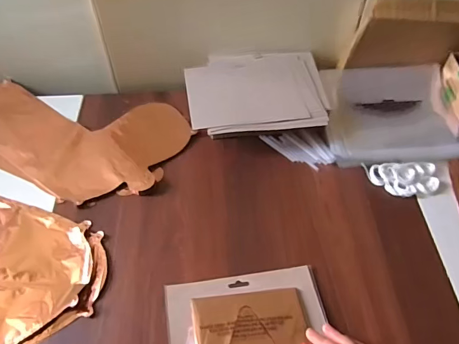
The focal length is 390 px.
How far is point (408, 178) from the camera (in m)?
0.603
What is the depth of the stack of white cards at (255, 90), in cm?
67.4
